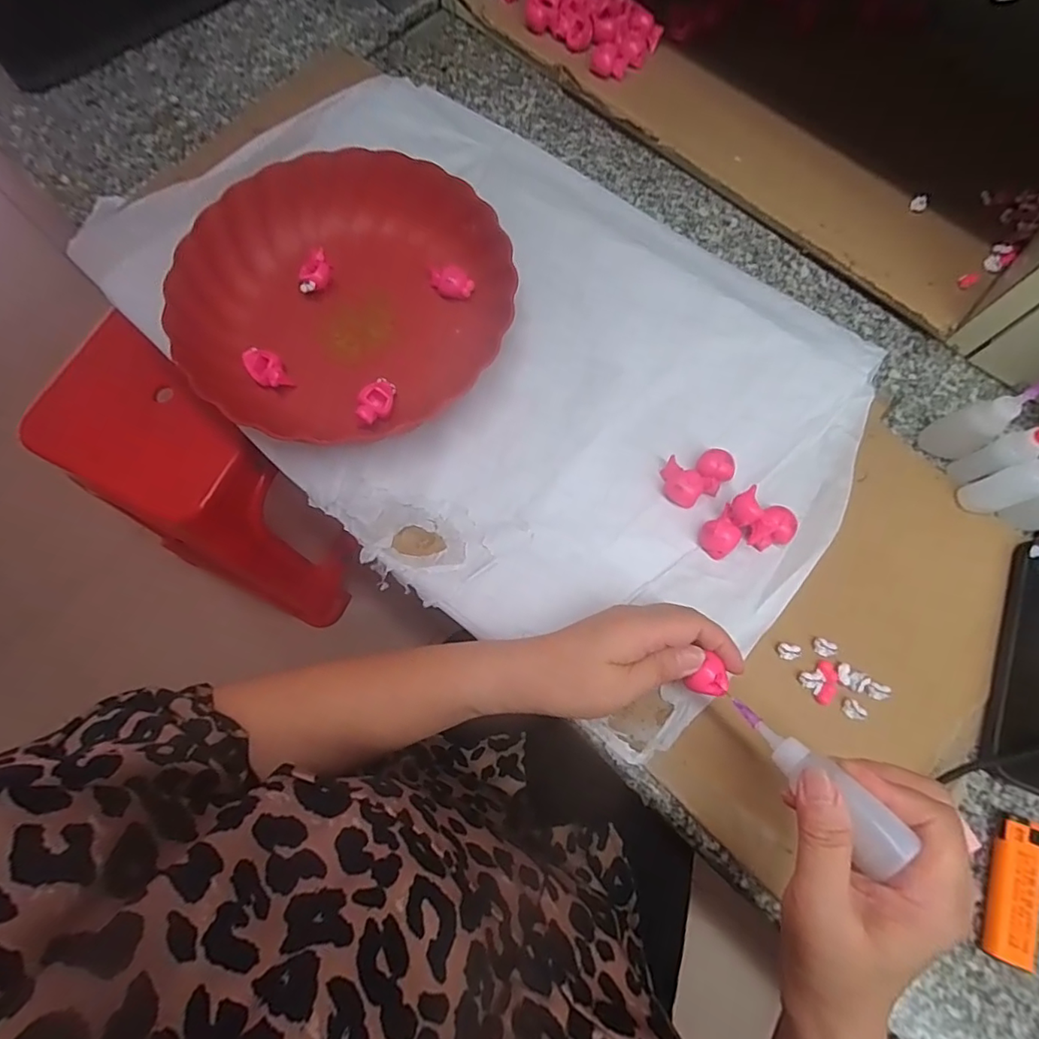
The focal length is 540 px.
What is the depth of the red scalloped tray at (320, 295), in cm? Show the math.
Edges: (162, 290), (516, 290)
True size ~ 26.7 cm
Apparent size = 516 - 162 = 354 px
Distance = focal length * true size / apparent size = 540 * 26.7 / 354 = 40.7 cm
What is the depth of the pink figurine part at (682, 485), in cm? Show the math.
Edges: (661, 468), (701, 495)
True size ~ 3.4 cm
Apparent size = sqrt((701 - 661)**2 + (495 - 468)**2) = 48 px
Distance = focal length * true size / apparent size = 540 * 3.4 / 48 = 38.2 cm
